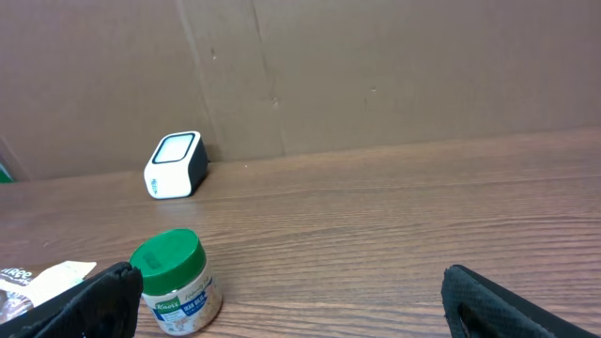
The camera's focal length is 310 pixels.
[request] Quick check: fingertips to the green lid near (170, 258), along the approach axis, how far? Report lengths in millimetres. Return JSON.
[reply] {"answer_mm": 145}
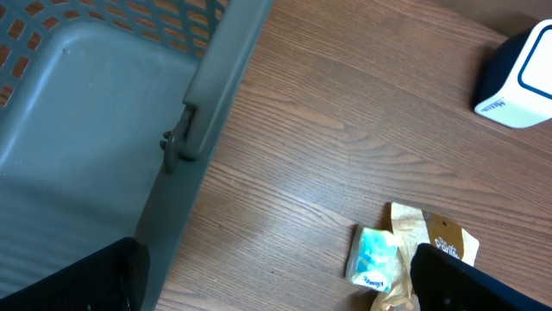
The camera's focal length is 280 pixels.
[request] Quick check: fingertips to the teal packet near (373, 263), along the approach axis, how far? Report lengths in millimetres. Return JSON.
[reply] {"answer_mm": 185}
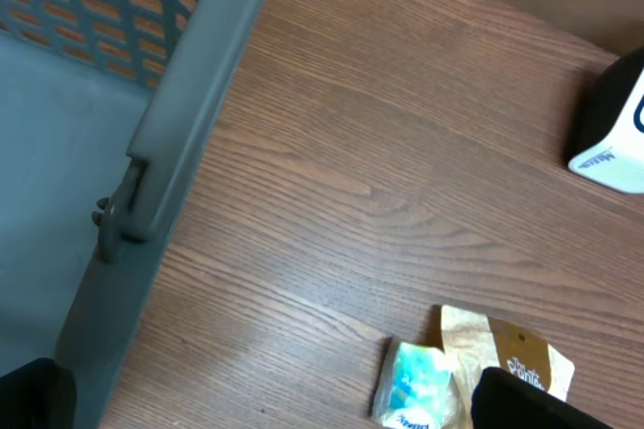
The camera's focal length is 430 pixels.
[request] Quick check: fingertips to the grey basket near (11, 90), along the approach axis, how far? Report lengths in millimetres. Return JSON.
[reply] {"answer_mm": 325}
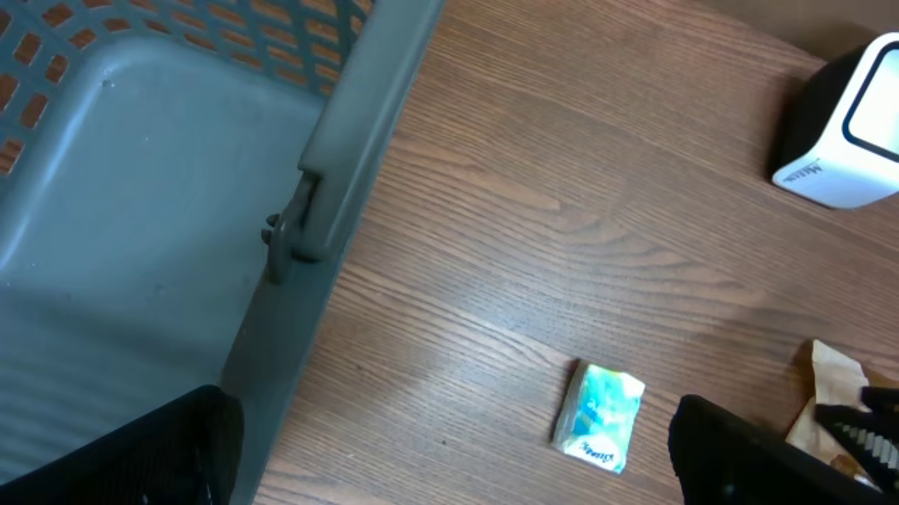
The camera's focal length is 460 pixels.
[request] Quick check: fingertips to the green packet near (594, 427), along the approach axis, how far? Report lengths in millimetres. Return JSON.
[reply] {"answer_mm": 185}
